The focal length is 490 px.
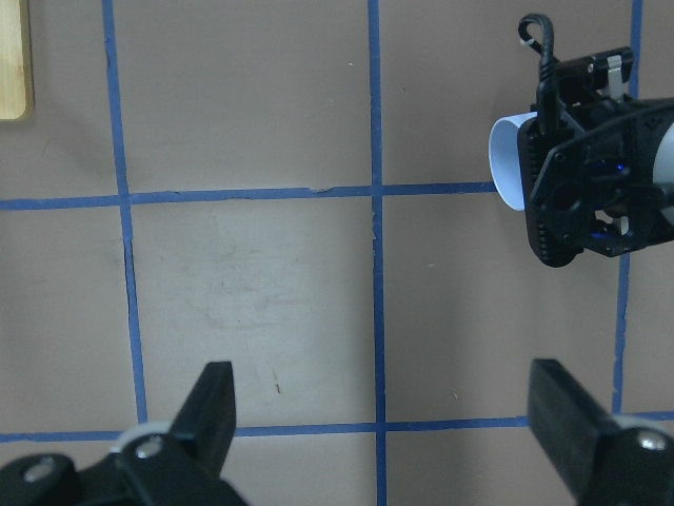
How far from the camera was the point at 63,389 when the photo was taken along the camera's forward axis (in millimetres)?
490

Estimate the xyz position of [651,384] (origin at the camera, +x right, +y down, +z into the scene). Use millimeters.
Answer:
(308, 134, 495)

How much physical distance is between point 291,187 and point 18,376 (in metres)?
0.33

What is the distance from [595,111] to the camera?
0.30 meters

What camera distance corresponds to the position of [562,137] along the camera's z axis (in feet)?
0.97

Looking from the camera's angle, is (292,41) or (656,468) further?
(292,41)

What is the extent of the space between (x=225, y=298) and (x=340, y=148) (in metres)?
0.18

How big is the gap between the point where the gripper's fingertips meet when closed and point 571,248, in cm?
19.8

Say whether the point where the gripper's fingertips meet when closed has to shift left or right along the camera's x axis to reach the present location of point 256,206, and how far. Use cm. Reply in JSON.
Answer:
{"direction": "left", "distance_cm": 9.6}

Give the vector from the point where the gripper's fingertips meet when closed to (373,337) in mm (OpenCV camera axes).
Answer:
(16, 47, 327)

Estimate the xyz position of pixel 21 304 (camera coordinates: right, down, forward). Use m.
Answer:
(-0.315, 0.051, 0.478)

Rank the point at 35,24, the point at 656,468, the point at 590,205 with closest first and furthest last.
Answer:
1. the point at 656,468
2. the point at 590,205
3. the point at 35,24

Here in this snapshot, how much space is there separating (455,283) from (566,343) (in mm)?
127

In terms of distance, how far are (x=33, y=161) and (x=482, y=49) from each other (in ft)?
1.41

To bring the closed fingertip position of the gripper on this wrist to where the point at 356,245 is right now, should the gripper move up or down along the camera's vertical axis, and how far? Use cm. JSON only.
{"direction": "up", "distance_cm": 4.5}

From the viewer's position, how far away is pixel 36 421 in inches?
19.46

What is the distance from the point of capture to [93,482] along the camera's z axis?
97 mm

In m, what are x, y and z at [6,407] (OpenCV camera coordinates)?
(-0.340, 0.157, 0.492)

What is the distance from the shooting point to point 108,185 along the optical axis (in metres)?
0.46

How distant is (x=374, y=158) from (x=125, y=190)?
236 mm

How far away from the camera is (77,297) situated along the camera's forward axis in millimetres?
478

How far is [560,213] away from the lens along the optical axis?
0.942 feet

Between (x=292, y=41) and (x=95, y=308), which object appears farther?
(x=95, y=308)

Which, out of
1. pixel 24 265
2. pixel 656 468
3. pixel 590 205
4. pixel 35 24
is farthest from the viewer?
pixel 24 265

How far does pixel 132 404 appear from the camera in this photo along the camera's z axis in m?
0.49

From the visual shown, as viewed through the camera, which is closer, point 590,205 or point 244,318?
point 590,205

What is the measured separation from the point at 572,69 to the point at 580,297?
247 mm
